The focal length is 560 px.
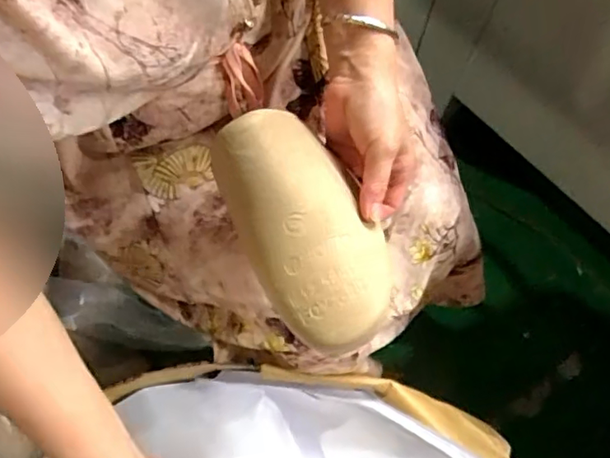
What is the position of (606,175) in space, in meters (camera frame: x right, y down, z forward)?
(0.429, -0.076, 0.791)

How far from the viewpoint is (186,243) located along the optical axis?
1.718ft

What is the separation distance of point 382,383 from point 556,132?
0.479 m

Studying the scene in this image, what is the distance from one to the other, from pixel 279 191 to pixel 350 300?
98 mm

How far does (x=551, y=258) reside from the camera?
1080 mm

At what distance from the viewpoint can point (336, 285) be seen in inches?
16.50

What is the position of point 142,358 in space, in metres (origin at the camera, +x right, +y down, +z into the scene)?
(-0.300, 0.238, 1.022)

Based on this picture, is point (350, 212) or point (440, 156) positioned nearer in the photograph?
point (350, 212)

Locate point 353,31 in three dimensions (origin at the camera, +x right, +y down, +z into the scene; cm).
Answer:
(3.7, -14.9, 42.1)

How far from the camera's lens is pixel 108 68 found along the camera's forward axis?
0.301 meters

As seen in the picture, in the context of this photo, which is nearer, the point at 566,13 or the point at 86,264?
the point at 566,13

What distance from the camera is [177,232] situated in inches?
20.47

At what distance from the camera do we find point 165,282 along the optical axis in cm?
57.2

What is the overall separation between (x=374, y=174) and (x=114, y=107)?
0.191m

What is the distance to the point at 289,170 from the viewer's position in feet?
1.344

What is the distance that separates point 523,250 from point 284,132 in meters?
0.828

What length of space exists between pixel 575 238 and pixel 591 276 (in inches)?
3.02

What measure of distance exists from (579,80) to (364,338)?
0.535 meters

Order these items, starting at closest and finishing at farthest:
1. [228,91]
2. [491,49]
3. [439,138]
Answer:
1. [228,91]
2. [439,138]
3. [491,49]

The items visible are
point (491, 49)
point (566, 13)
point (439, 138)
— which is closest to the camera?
point (439, 138)

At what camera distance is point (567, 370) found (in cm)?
102.5

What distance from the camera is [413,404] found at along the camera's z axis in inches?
23.05

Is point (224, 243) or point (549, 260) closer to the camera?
point (224, 243)
